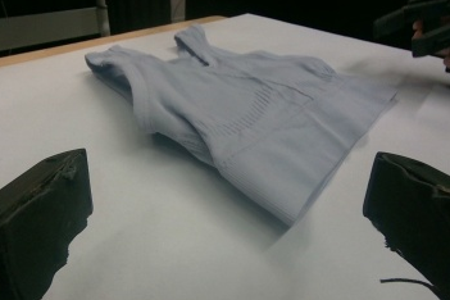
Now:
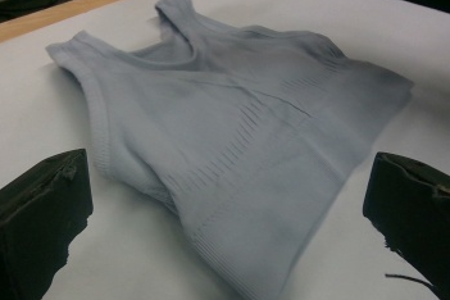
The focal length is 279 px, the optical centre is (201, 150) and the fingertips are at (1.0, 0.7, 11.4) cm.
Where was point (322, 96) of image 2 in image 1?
[321, 92]
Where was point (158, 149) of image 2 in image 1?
[189, 107]
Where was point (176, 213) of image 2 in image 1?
[204, 160]
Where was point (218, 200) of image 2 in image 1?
[242, 144]
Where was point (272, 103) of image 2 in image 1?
[280, 89]
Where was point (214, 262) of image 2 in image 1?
[242, 181]
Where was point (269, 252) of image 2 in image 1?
[289, 184]
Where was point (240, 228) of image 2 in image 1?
[263, 163]
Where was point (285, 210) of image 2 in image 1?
[299, 160]
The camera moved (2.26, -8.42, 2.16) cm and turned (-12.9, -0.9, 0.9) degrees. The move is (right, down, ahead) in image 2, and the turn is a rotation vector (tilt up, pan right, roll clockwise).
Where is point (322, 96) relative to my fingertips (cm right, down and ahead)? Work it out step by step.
In image 1: (321, 92)
Lens distortion: small
Corrected for the turn = (321, 92) rotated by (12.9, 0.9, -0.9) degrees = (334, 19)
Parallax in y = 19 - 96 = -77 px
Pixels from centre = 19 - 150 = -131 px
Depth = (focal length · move down - pixels from centre · move ahead) / parallax = (279 · (-8.42) - (-131) · 2.16) / (-77) = (-2349.18 - (-282.96)) / (-77) = -2066.22 / (-77) = 26.8 cm
Right of the camera = (x - centre x) · depth / focal length = (322 - 201) · 26.8 / 279 = 11.6 cm
Down from the camera = (y - centre y) · depth / focal length = (96 - 150) · 26.8 / 279 = -5.2 cm
From the fingertips = (right, down, depth) - fingertips = (11.6, -5.2, 26.8) - (1.0, 0.7, 11.4) = (10.6, -5.9, 15.4) cm
Between the fingers? no
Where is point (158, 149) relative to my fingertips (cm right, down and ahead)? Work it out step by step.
In image 1: (189, 107)
Lens distortion: small
Corrected for the turn = (189, 107) rotated by (12.9, 0.9, -0.9) degrees = (192, 39)
Parallax in y = 39 - 149 = -110 px
Pixels from centre = 39 - 150 = -111 px
Depth = (focal length · move down - pixels from centre · move ahead) / parallax = (279 · (-8.42) - (-111) · 2.16) / (-110) = (-2349.18 - (-239.76)) / (-110) = -2109.42 / (-110) = 19.2 cm
Right of the camera = (x - centre x) · depth / focal length = (158 - 201) · 19.2 / 279 = -3.0 cm
Down from the camera = (y - centre y) · depth / focal length = (149 - 150) · 19.2 / 279 = -0.1 cm
From the fingertips = (right, down, depth) - fingertips = (-3.0, -0.1, 19.2) - (1.0, 0.7, 11.4) = (-4.0, -0.8, 7.8) cm
Between the fingers? no
